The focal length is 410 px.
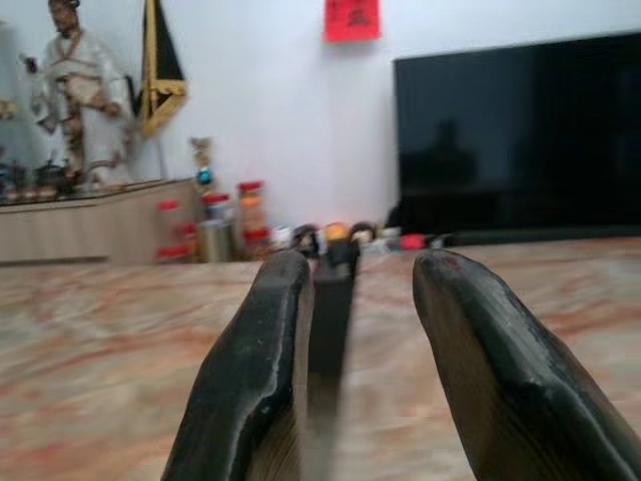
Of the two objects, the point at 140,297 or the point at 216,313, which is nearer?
the point at 216,313

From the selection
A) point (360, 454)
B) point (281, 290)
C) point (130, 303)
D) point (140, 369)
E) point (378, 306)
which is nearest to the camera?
point (281, 290)

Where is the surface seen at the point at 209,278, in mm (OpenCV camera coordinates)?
(-232, 86, 862)

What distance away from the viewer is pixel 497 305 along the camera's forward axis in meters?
0.070

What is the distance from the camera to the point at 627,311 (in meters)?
0.502

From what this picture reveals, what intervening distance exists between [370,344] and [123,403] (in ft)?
0.936

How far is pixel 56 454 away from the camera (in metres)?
0.365

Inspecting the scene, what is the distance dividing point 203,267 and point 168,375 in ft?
1.564

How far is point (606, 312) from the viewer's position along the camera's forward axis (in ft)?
1.654

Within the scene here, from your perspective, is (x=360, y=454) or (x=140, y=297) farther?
(x=140, y=297)

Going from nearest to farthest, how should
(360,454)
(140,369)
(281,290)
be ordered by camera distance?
1. (281,290)
2. (360,454)
3. (140,369)

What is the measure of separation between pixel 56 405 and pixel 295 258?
1.576 feet

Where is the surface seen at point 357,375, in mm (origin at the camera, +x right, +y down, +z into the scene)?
(41, 149, 437)

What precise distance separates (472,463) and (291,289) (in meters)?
0.046

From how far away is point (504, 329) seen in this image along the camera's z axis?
6.5 centimetres

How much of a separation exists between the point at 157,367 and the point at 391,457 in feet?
1.033

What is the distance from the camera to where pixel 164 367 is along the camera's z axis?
499 millimetres

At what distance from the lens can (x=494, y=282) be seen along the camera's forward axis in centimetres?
7.8

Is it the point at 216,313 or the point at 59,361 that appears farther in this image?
the point at 216,313

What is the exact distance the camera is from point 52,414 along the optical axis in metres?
0.425

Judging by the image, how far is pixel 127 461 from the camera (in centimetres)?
34.6

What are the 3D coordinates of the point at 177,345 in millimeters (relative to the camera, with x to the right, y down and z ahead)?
(-193, 147, 555)
